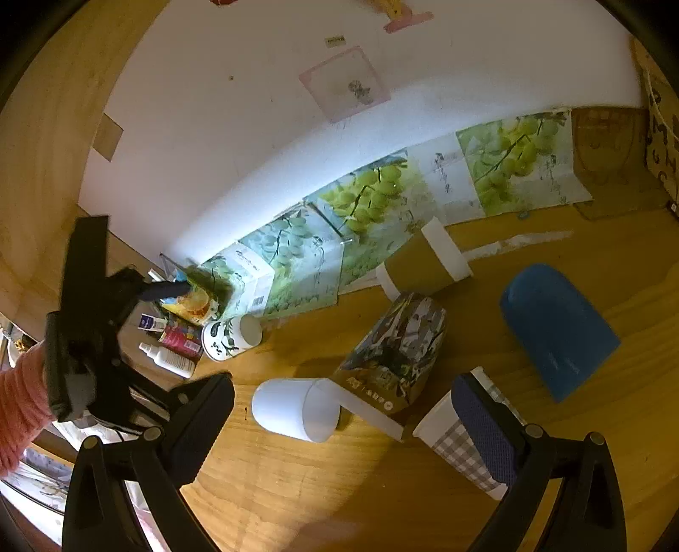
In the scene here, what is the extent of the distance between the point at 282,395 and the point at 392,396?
0.121 metres

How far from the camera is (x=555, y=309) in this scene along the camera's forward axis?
0.461 ft

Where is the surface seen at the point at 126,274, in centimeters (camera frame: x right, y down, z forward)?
(-21.2, -2.5, 18.9)

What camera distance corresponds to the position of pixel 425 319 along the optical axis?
0.206 metres

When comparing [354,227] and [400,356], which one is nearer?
[400,356]

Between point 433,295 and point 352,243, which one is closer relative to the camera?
point 433,295

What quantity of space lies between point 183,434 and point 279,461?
0.844ft

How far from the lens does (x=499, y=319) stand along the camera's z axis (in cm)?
21.7

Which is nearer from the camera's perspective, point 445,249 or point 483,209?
point 445,249

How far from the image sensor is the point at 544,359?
0.140m

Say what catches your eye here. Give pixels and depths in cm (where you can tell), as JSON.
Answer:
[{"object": "picture-printed cup", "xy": [395, 361], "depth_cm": 18.8}, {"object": "white plastic cup", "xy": [293, 408], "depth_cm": 22.8}, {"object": "wooden table", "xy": [382, 501], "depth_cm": 18.8}, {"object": "blue cup", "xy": [556, 327], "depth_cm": 13.6}, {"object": "patterned box", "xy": [662, 128]}, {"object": "grey checked paper cup", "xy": [463, 446], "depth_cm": 13.4}]

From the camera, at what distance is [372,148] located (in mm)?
263

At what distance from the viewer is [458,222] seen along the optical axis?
0.298 m

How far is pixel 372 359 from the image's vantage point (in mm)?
191

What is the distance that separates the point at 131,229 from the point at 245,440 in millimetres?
468

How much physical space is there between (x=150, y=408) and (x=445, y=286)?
0.277m

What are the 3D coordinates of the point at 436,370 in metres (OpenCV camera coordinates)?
(0.087, 0.066, 0.231)

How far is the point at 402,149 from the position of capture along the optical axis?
0.259m
